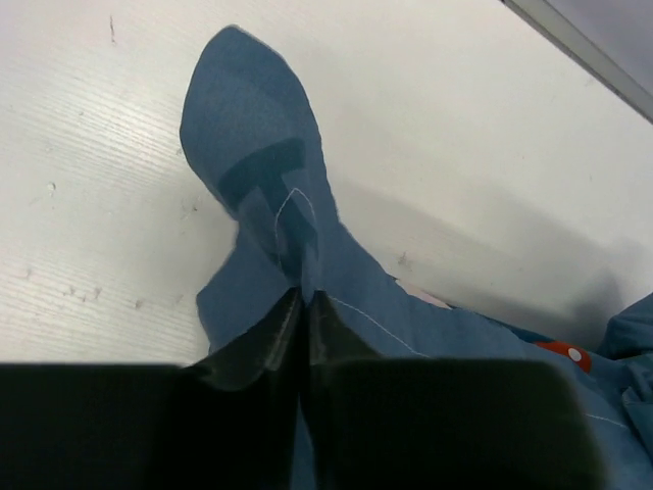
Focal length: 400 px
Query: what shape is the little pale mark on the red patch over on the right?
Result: Roughly round
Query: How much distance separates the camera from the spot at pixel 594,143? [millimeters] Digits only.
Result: 430
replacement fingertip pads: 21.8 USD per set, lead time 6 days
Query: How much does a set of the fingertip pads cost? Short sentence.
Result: A set of fingertip pads costs 21.8 USD.
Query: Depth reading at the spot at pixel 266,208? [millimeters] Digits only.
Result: 165
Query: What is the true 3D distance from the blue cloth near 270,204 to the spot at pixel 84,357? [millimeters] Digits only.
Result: 229
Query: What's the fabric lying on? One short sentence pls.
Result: It's lying on a flat white surface with some scuffs and marks.
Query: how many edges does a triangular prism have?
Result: 9 edges
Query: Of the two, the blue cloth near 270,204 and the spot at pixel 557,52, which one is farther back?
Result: spot at pixel 557,52
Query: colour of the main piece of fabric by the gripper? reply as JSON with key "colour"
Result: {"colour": "blue"}
